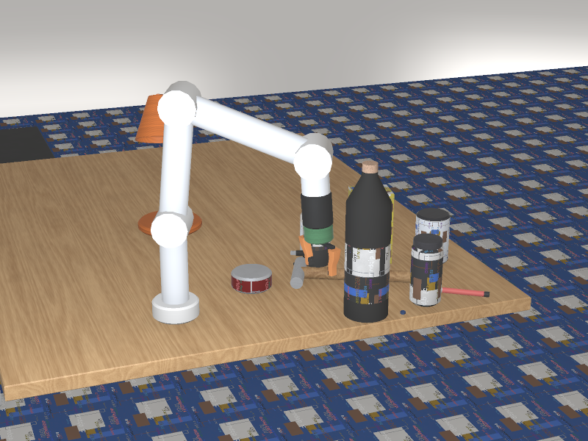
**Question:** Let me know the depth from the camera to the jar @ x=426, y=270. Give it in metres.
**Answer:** It's roughly 2.11 metres from the lens.

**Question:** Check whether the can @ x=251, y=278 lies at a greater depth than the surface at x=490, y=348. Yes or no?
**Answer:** No.

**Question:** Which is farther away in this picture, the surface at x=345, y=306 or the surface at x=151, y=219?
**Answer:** The farther one is the surface at x=151, y=219.

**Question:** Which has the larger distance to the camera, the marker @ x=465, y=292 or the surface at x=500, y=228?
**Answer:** The surface at x=500, y=228 lies farther out.

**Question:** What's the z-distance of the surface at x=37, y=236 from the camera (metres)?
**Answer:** It's about 2.49 metres away.

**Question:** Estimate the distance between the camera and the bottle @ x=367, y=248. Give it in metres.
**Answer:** 2.02 metres from the camera.

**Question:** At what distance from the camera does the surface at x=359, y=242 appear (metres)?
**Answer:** 2.02 metres.

